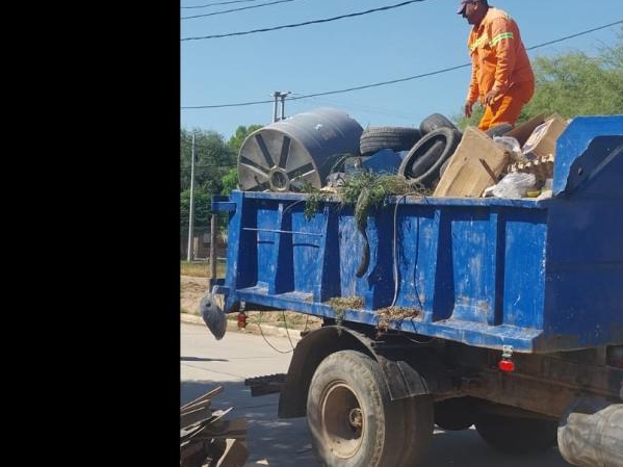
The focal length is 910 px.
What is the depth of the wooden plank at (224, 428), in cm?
562.1
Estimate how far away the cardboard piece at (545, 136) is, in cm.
597.7
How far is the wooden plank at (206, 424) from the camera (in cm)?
544.3
